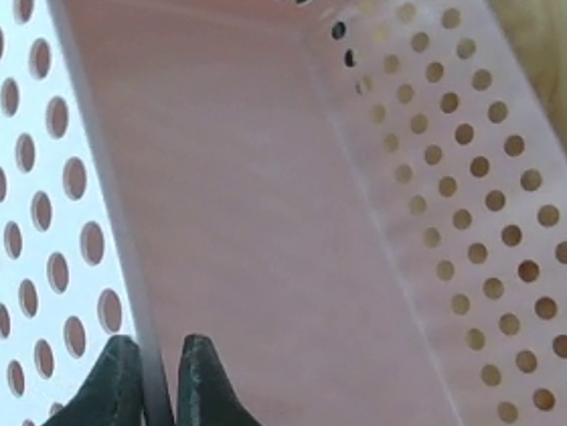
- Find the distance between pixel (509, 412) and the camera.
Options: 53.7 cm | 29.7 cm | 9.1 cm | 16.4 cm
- 29.7 cm
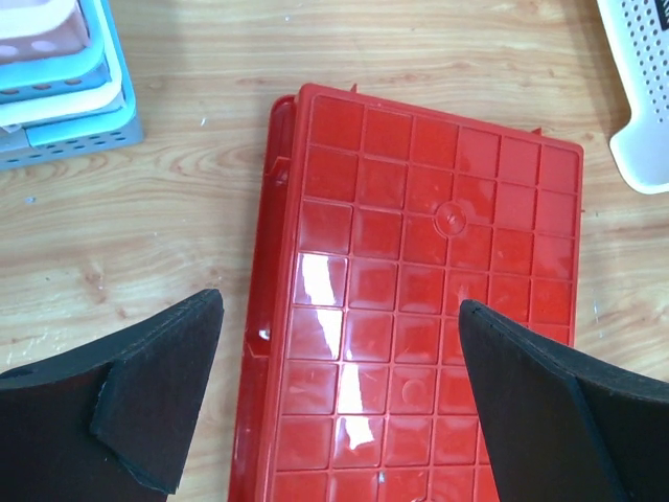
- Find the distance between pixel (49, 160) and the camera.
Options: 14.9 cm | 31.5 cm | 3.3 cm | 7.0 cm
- 31.5 cm
